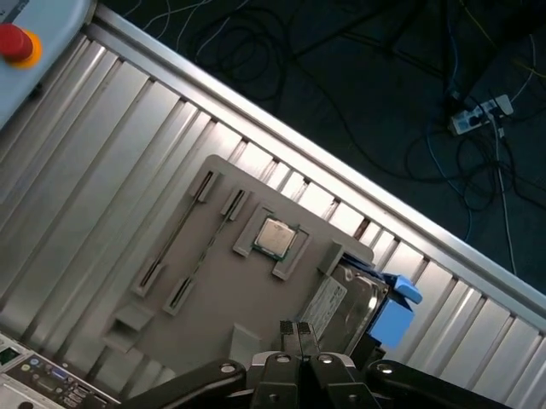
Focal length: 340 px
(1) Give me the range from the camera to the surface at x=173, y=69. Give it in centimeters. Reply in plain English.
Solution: Seen from the camera, the surface at x=173, y=69 lies at a depth of 36.3cm.
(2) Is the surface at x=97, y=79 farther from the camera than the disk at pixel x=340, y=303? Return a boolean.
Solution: true
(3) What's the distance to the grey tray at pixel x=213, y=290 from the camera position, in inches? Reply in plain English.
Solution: In this image, the depth of the grey tray at pixel x=213, y=290 is roughly 13.8in.
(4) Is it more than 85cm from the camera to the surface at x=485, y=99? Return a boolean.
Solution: true
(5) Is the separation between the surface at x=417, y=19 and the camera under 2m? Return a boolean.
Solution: true
